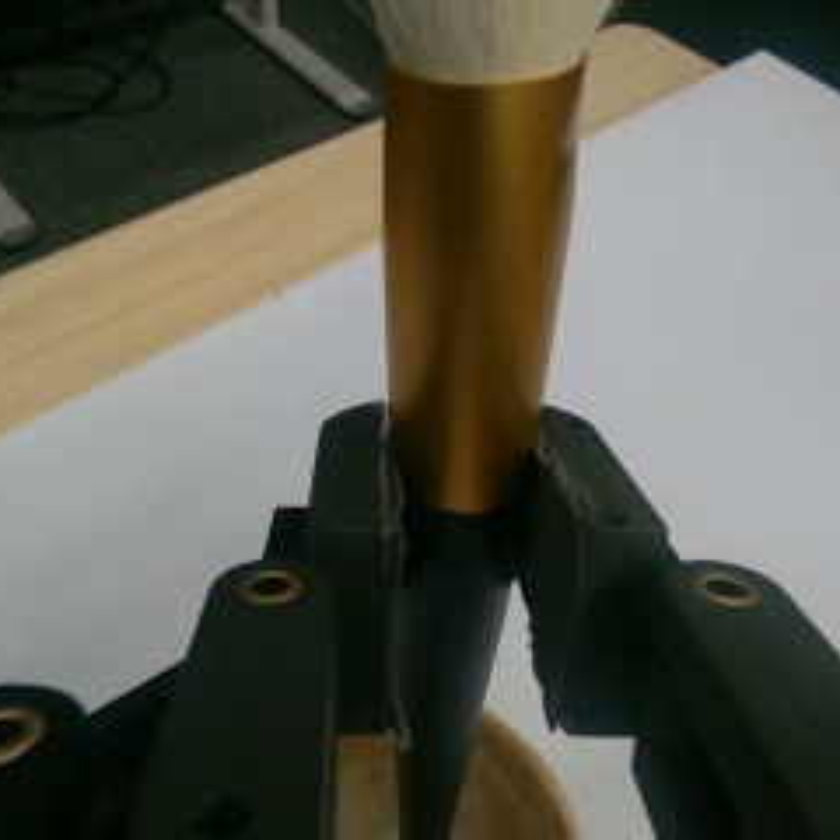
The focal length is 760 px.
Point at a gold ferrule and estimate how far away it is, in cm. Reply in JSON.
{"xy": [481, 138], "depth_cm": 6.9}
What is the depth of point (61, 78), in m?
1.538
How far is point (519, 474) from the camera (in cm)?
9.2
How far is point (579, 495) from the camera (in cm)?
8.3
